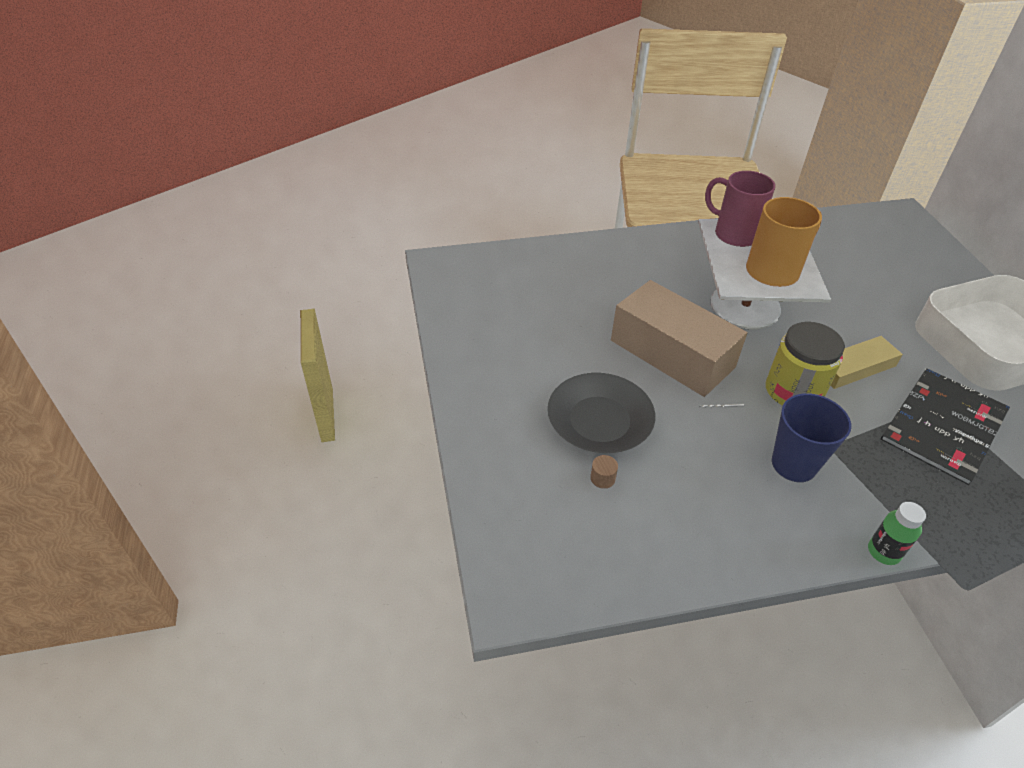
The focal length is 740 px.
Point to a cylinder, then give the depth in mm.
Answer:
[604,471], 1007 mm

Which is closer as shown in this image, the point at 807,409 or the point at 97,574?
the point at 807,409

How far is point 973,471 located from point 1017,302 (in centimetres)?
42.9

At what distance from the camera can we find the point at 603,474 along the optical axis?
3.291 feet

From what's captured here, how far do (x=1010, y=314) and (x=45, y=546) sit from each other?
1840mm

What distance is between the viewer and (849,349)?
3.898 ft

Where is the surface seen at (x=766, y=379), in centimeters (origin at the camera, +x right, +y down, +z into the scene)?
(39.7, -0.7, 115.9)

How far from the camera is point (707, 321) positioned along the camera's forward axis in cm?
115.2

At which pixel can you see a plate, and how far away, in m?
[601,412], 1.115 m

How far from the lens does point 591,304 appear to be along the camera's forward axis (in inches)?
50.98

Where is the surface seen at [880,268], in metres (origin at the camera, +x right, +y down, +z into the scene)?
(0.686, -0.215, 1.383)

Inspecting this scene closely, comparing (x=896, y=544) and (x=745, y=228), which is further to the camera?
(x=745, y=228)

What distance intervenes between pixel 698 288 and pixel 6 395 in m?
1.16

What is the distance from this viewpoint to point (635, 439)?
1.06 metres

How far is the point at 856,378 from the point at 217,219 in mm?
2516

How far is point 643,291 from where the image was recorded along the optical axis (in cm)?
120.0

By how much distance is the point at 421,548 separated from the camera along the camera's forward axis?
6.275ft

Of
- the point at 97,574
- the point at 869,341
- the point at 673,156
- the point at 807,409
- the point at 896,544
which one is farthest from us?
the point at 673,156

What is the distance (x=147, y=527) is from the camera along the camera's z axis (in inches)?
76.39
